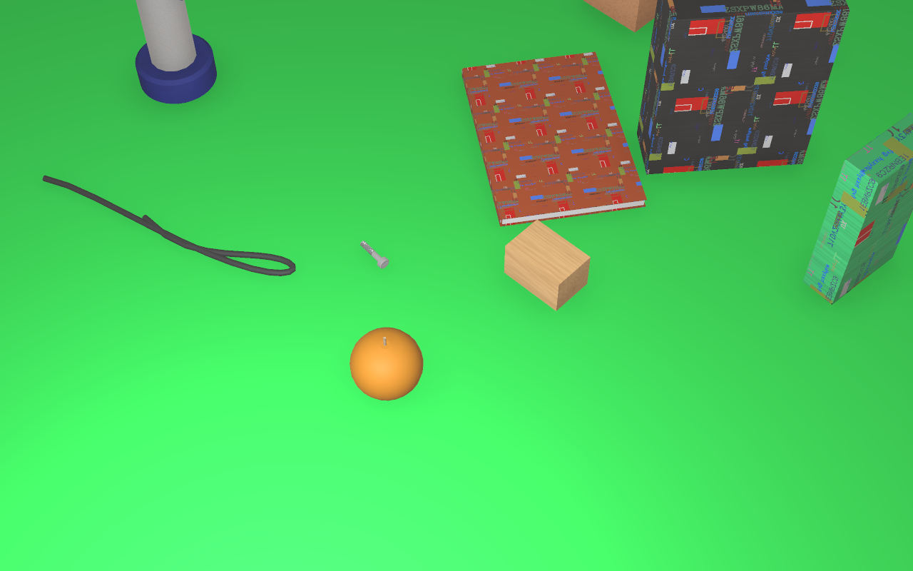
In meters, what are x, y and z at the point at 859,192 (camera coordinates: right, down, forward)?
(0.352, -0.081, 1.132)

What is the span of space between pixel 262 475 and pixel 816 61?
2.121ft

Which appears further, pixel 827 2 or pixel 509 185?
pixel 509 185

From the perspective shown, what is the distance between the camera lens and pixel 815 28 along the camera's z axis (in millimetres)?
1207

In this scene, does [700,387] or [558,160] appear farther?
[558,160]

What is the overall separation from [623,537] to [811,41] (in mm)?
496

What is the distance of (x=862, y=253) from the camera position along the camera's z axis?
3.956 feet

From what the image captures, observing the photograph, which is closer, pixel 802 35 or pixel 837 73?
pixel 802 35

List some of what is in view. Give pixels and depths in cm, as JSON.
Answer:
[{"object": "book", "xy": [551, 139], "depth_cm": 136.5}]

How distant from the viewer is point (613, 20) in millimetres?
1494

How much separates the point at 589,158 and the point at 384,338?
1.118 feet

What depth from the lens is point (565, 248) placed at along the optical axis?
4.061ft

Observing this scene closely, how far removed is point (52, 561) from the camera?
1.089 metres

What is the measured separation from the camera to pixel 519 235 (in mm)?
1247

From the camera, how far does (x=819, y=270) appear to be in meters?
1.234

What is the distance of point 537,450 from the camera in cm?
115.2

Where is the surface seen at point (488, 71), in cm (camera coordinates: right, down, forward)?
(3.6, -23.6, 142.7)

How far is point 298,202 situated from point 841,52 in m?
0.634
